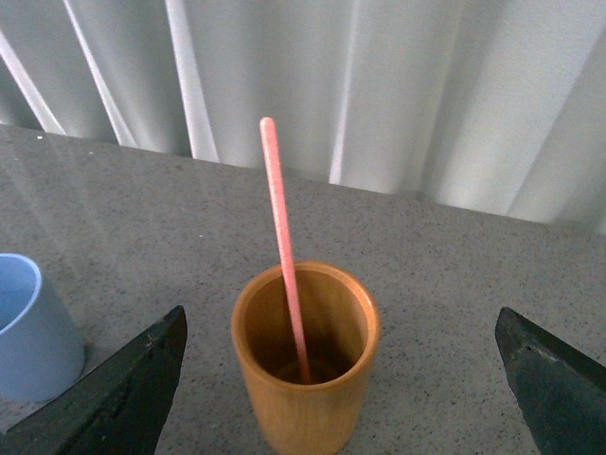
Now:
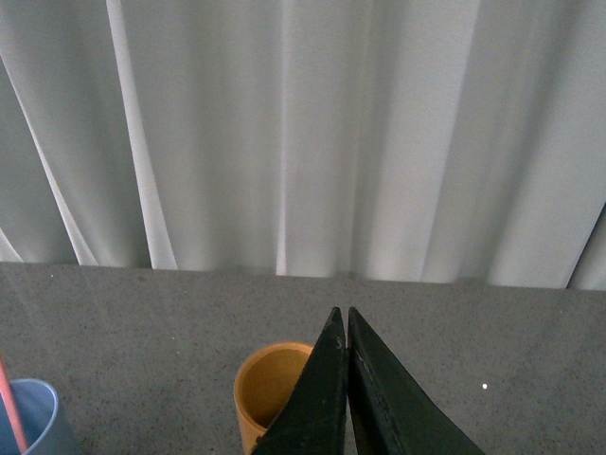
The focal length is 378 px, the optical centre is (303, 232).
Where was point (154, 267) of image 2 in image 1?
[195, 157]
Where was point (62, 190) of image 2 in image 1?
[93, 50]
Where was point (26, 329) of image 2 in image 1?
[58, 204]
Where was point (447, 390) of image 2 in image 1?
hidden
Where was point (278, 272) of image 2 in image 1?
[331, 180]
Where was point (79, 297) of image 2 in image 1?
[113, 178]
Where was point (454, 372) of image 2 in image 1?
hidden
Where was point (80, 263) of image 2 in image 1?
[120, 144]
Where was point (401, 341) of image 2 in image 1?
[468, 284]
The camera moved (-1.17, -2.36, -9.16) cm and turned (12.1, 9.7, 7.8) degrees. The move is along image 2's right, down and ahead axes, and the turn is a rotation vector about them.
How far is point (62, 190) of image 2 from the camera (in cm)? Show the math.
Match in image 1: (93, 50)
Lens distortion: small
Corrected for the turn = (93, 50) rotated by (-12.1, -9.7, -7.8) degrees = (0, 160)
Shift in x = 0 - 62 = -62 px
Pixels from centre = 0 - 303 = -303 px
Depth = (focal length * move right - pixels from centre * move ahead) / shift = (378 * (-1.17) - (-303) * (-9.16)) / (-62) = (-442.26 - 2775.48) / (-62) = -3217.74 / (-62) = 51.9 cm
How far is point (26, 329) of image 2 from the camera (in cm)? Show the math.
Match in image 1: (58, 204)
Lens distortion: small
Corrected for the turn = (58, 204) rotated by (-12.1, -9.7, -7.8) degrees = (-47, 330)
Shift in x = -47 - 26 = -73 px
Pixels from centre = -47 - 303 = -350 px
Depth = (focal length * move right - pixels from centre * move ahead) / shift = (378 * (-1.17) - (-350) * (-9.16)) / (-73) = (-442.26 - 3206) / (-73) = -3648.26 / (-73) = 50.0 cm
